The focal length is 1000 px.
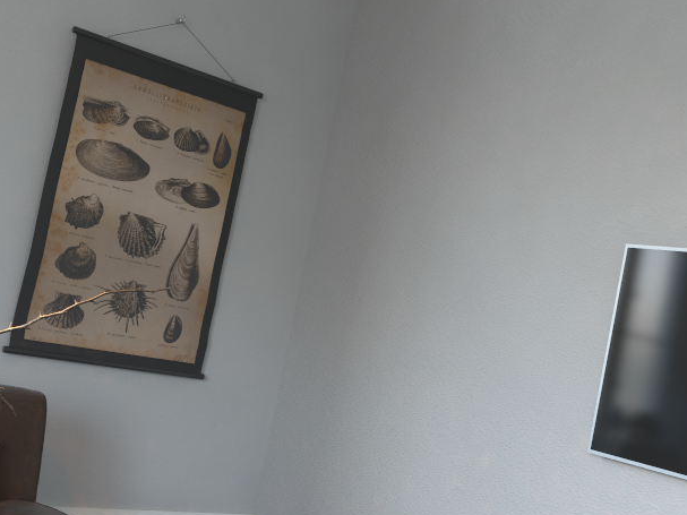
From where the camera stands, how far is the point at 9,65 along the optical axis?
11.0 feet

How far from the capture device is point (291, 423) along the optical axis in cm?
401

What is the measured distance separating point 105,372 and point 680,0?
90.5 inches

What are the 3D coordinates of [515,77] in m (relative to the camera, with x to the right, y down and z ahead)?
(0.58, -0.61, 3.42)

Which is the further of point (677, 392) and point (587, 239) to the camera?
point (587, 239)

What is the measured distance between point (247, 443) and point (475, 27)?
1847mm

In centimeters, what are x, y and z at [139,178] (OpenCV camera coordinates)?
(-74, -29, 363)

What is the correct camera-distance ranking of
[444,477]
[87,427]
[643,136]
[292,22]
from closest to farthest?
1. [643,136]
2. [444,477]
3. [87,427]
4. [292,22]

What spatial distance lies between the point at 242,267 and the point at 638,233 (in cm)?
165

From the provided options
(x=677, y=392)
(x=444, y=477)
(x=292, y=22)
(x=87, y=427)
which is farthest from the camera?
(x=292, y=22)

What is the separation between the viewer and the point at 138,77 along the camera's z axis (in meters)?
3.59

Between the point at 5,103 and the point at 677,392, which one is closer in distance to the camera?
the point at 677,392

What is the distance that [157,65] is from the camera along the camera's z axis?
364 cm

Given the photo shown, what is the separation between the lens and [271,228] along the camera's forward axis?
4.04m

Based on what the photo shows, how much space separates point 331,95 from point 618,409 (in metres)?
1.94

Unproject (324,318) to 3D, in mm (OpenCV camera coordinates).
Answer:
(-76, 243, 3978)

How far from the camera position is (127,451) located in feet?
12.2

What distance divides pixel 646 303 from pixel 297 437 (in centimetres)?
166

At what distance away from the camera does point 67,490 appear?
141 inches

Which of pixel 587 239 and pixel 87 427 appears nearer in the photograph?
pixel 587 239

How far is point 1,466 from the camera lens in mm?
2777

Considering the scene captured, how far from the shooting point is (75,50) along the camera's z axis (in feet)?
11.3

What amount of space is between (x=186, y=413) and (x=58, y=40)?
1457 mm
